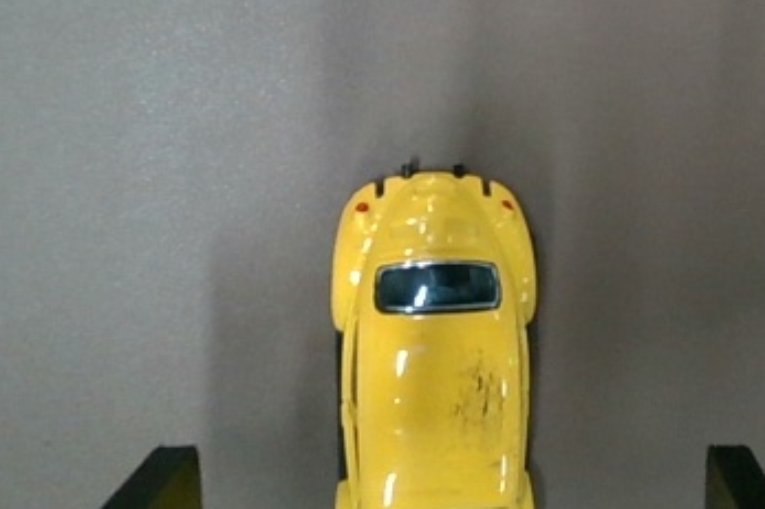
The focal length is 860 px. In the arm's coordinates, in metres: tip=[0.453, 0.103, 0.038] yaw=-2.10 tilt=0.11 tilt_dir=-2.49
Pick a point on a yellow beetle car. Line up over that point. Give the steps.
Yellow beetle car: at (431, 430)
Where the gripper would land: (455, 455)
Error right in the picture ≈ -0.004 m
Error up in the picture ≈ 0.006 m
Picture right, in the arm's axes = (cos(yaw), sin(yaw)) = (cos(-2.10), sin(-2.10)) = (-0.505, -0.863)
Picture up, in the arm's axes = (-sin(yaw), cos(yaw)) = (0.863, -0.505)
Move = error right × picture right + error up × picture up = -0.004 × (-0.505, -0.863) + 0.006 × (0.863, -0.505) = (0.007, 0.000) m
Target = tip + move = (0.453, 0.103) + (0.007, 0.000) = (0.460, 0.103) m
Distance to move = √(0.007² + 0.000²) = 0.007 m
Lined up to begin with (within 0.02 m)? 0.007 < 0.02, so yes
